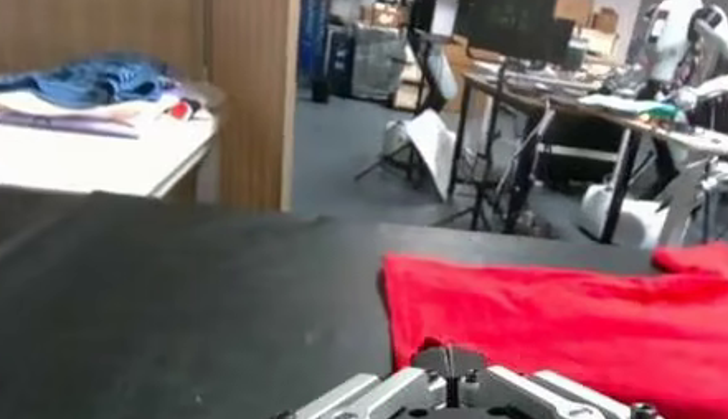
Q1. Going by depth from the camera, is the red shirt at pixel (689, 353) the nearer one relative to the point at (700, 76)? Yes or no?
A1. yes

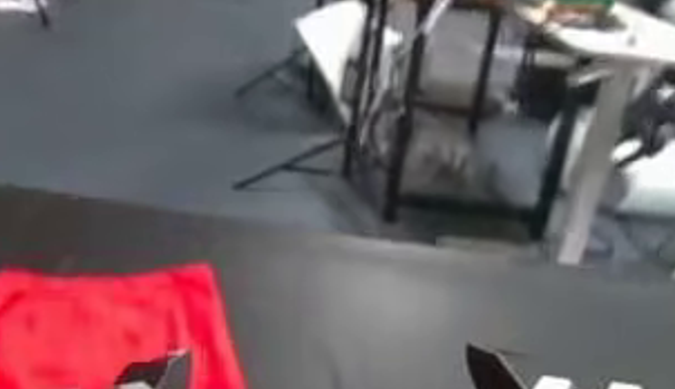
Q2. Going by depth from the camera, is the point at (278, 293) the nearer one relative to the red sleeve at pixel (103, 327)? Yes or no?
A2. no

